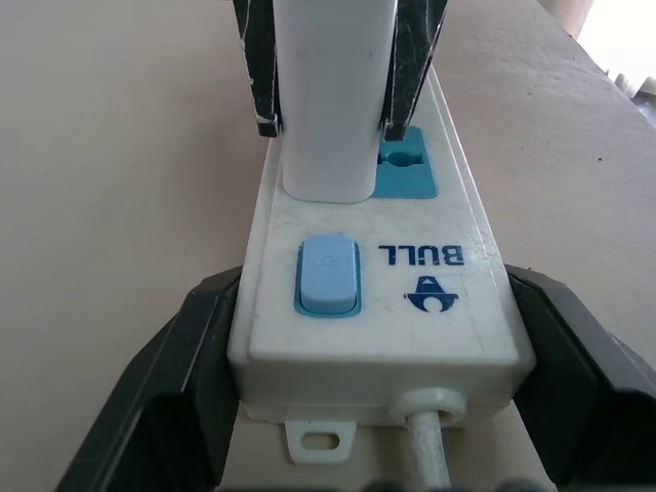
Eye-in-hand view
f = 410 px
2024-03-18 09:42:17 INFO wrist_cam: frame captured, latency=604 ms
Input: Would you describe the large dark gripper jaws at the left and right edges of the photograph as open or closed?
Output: The jaws are open, with the white object between them.
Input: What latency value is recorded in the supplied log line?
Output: 604 ms
Input: Can you tell me which is farther away, pixel (482, 50) or pixel (384, 122)?
Output: pixel (482, 50)
Input: Looking at this photo, what's the depth of the power strip at (373, 308)? Measure in cm.
Output: 8.0 cm
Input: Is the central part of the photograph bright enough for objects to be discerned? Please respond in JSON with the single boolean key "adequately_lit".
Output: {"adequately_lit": true}
Input: the depth at pixel (341, 314)? Measure in cm.
Output: 7.8 cm
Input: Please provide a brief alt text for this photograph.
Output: Gripper around a white power strip
Input: Between pixel (492, 318) and pixel (427, 214), which is nearer the lens?
Output: pixel (492, 318)
